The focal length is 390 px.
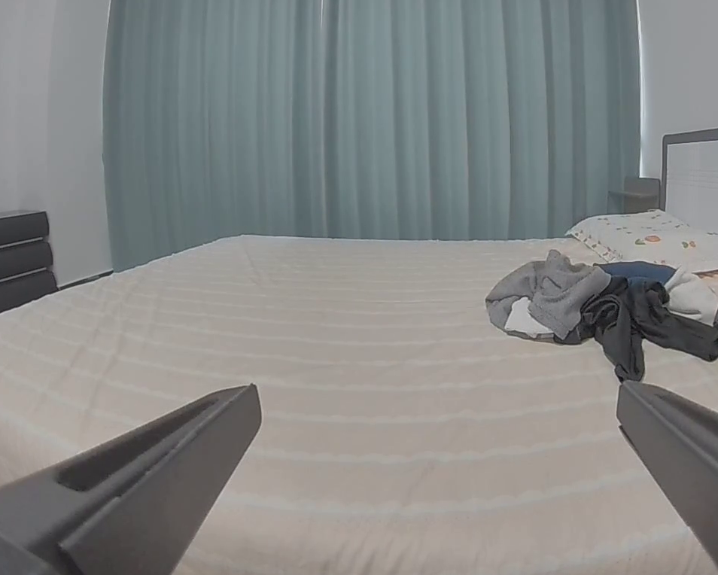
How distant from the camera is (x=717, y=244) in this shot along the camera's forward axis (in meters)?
0.855

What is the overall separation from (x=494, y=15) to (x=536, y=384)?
1827mm

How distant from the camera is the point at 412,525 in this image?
0.363 metres

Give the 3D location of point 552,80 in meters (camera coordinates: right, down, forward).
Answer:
(0.939, -0.999, 1.575)

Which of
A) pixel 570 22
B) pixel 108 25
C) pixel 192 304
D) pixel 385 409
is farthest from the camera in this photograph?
pixel 108 25

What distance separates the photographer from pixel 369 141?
1.913 meters

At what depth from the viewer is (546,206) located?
5.834 feet

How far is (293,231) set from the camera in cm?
216.7

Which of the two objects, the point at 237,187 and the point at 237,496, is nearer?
the point at 237,496

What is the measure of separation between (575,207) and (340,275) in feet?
4.375

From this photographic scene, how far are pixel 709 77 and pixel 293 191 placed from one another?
2.011 meters

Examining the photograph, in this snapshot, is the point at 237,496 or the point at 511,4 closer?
the point at 237,496

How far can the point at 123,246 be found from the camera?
2559 millimetres

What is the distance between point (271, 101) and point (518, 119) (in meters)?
1.337

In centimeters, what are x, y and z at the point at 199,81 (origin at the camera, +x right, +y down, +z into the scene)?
(-99.6, -116.5, 207.5)

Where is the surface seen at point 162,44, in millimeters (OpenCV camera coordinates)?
(-1309, -1437, 2073)

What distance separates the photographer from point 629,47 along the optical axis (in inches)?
55.30

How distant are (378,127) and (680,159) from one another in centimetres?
142.6

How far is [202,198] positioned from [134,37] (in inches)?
48.04

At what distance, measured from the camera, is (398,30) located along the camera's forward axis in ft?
5.556

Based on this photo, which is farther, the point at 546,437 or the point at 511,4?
the point at 511,4

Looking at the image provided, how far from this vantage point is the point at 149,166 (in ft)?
7.643

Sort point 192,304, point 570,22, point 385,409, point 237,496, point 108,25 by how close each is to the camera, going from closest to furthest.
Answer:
1. point 237,496
2. point 385,409
3. point 192,304
4. point 570,22
5. point 108,25
